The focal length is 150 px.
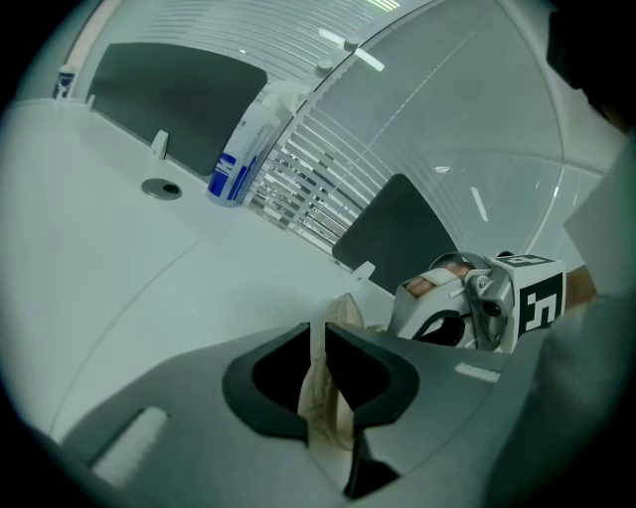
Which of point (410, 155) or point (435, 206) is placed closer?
point (410, 155)

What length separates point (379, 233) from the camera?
1.068 feet

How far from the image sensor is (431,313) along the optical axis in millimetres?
115

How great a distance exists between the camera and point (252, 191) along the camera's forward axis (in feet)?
0.98

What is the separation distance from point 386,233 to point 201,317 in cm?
35.2

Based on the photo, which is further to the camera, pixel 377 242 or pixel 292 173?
pixel 377 242

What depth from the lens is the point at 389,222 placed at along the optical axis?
1.027ft

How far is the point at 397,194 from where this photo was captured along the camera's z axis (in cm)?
28.3

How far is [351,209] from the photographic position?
34.5 centimetres

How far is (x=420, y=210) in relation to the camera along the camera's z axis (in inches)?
11.86

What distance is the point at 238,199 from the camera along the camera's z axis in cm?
28.3

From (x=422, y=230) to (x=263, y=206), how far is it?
0.38 metres

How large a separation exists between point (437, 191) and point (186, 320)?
1.769 ft

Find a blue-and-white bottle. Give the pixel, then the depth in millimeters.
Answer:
(238,149), 197 millimeters

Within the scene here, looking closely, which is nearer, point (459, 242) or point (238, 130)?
point (238, 130)

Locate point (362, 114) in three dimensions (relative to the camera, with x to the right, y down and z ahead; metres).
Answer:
(0.090, -0.290, 0.244)

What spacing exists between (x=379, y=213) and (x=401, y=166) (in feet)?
0.46

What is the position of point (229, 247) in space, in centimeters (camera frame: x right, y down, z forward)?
(-12.6, -0.6, 19.1)
